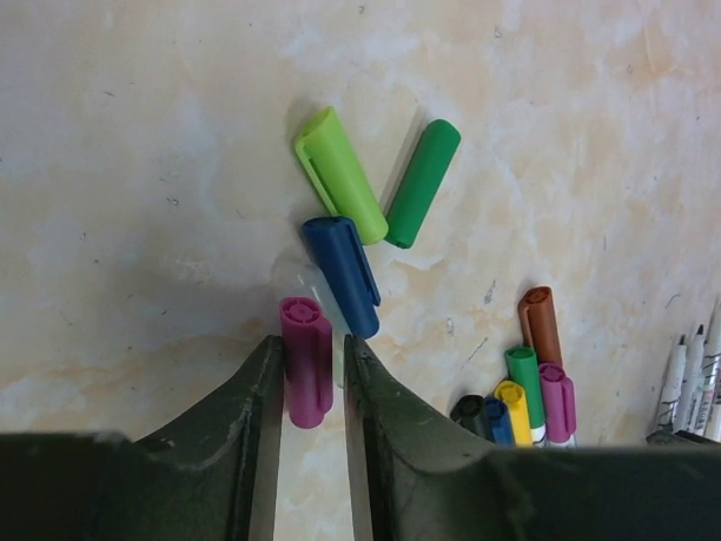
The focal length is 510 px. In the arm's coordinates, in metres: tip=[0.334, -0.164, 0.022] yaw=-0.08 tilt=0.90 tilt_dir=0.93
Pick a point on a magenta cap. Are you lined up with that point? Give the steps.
Magenta cap: pixel (305, 377)
Going straight down, the gripper lands at: (312, 348)
Offset right in the picture ≈ -0.005 m
Offset up in the picture ≈ -0.006 m
Picture right, in the arm's axes = (cos(yaw), sin(yaw)) = (cos(-0.08), sin(-0.08)) = (0.997, -0.080)
Picture up, in the arm's axes = (-sin(yaw), cos(yaw)) = (0.080, 0.997)
Move = offset right × picture right + offset up × picture up = -0.005 × (0.997, -0.080) + (-0.006) × (0.080, 0.997) = (-0.005, -0.006) m
Target = tip + move = (0.334, -0.164) + (-0.005, -0.006) = (0.329, -0.170) m
Distance to move = √((-0.005)² + (-0.006)²) = 0.008 m
Lined up (within 0.02 m)? 0.008 < 0.02, so yes
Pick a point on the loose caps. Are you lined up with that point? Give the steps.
Loose caps: pixel (341, 176)
Going straight down, the gripper lands at: (312, 348)
Offset right in the picture ≈ 0.007 m
Offset up in the picture ≈ 0.050 m
Picture right, in the arm's axes = (cos(yaw), sin(yaw)) = (cos(-0.08), sin(-0.08)) = (0.997, -0.080)
Picture up, in the arm's axes = (-sin(yaw), cos(yaw)) = (0.080, 0.997)
Move = offset right × picture right + offset up × picture up = 0.007 × (0.997, -0.080) + 0.050 × (0.080, 0.997) = (0.011, 0.049) m
Target = tip + move = (0.334, -0.164) + (0.011, 0.049) = (0.345, -0.115) m
Distance to move = √(0.011² + 0.049²) = 0.050 m
Lined up (within 0.02 m)? 0.050 ≥ 0.02, so no
